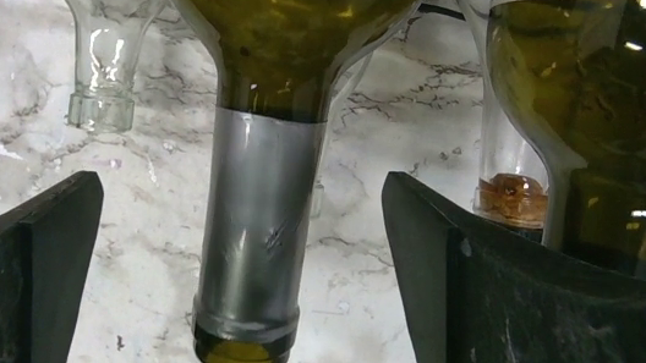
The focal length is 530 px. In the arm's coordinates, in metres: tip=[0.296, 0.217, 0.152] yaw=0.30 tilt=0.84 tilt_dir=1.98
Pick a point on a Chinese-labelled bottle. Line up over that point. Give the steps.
Chinese-labelled bottle: at (634, 4)
Where the gripper would land: (243, 184)
Gap right in the picture ≈ 0.083 m
Gap up in the picture ≈ 0.042 m
Picture right, in the arm's axes = (cos(yaw), sin(yaw)) = (cos(0.30), sin(0.30)) = (0.955, 0.296)
Picture up, in the arm's axes = (-sin(yaw), cos(yaw)) = (-0.296, 0.955)
Move = gap right · picture right + gap up · picture up = 0.083 · (0.955, 0.296) + 0.042 · (-0.296, 0.955) = (0.067, 0.065) m
Goal = tip + move = (0.296, 0.217) + (0.067, 0.065) = (0.363, 0.282) m
Distance to move = √(0.067² + 0.065²) = 0.093 m
Lined up before the move (within 0.02 m)? 0.093 ≥ 0.02, so no
